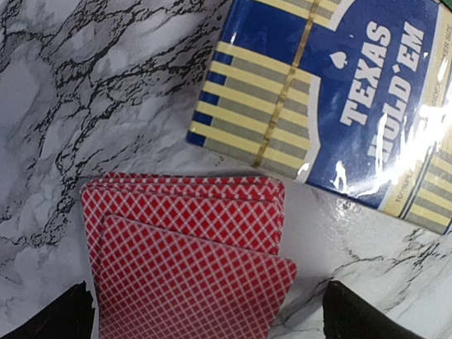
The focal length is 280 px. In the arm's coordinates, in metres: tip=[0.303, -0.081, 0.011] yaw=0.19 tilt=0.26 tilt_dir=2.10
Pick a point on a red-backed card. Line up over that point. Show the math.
Red-backed card: at (178, 292)
Where the gripper would land: (206, 303)
Offset right in the picture ≈ -0.010 m
Offset up in the picture ≈ 0.005 m
Picture right, in the arm's axes = (cos(yaw), sin(yaw)) = (cos(0.19), sin(0.19)) = (0.982, 0.189)
Picture up, in the arm's axes = (-sin(yaw), cos(yaw)) = (-0.189, 0.982)
Move = offset right × picture right + offset up × picture up = -0.010 × (0.982, 0.189) + 0.005 × (-0.189, 0.982) = (-0.011, 0.003) m
New position = tip + move = (0.303, -0.081) + (-0.011, 0.003) = (0.292, -0.078) m
Distance to move = √((-0.011)² + 0.003²) = 0.011 m
Lined up already (within 0.02 m)? 0.011 < 0.02, so yes
